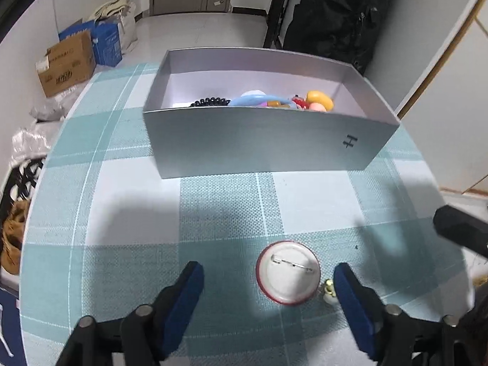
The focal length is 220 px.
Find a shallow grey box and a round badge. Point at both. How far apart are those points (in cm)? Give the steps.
Shallow grey box: at (218, 140), depth ≈ 12.8 cm
Round badge: at (288, 270), depth ≈ 13.5 cm
Gap across the image ≈ 9.2 cm
Depth gap = 13.5 - 12.8 = 0.7 cm
Distance = √(gap across the image² + depth gap²) = √(9.2² + 0.7²) = 9.2 cm
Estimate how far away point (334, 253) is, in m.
0.15
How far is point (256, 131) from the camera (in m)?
0.13
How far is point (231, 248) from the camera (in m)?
0.14
